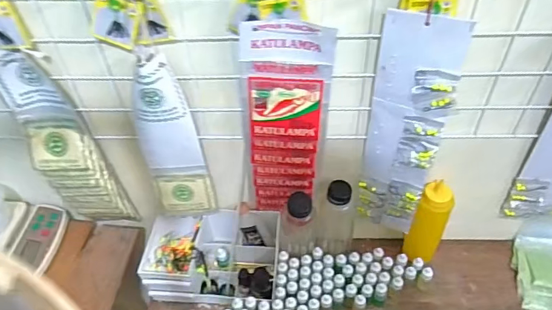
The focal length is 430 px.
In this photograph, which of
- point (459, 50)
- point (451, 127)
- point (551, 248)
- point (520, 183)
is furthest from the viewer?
point (551, 248)

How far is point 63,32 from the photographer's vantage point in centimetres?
55.4

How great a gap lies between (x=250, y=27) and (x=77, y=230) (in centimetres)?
53.9

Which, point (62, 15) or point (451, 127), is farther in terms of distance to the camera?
point (451, 127)

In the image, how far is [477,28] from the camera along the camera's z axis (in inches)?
20.75

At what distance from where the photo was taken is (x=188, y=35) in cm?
54.8

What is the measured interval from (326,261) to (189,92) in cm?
39.6

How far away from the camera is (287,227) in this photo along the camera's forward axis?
747mm

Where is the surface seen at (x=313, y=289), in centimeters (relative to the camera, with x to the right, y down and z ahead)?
(6.6, 23.4, 75.3)

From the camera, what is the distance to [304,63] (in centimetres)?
54.1

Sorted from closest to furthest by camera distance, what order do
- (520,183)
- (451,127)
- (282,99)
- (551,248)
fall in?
(282,99) → (451,127) → (520,183) → (551,248)

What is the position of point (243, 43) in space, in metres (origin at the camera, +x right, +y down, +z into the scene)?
(-0.040, -0.136, 0.527)

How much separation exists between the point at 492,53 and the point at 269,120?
0.993 feet

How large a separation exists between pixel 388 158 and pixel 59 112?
492 mm

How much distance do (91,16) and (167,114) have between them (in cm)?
15.3

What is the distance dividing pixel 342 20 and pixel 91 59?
0.336 metres

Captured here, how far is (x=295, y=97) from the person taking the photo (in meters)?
0.577

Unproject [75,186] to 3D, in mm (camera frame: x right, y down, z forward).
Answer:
(-319, 50, 686)

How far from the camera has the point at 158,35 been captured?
1.768 feet

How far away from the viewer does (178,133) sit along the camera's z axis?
64.6cm

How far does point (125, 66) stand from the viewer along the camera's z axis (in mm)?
590

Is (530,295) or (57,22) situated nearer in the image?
(57,22)

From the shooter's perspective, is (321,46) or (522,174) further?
(522,174)
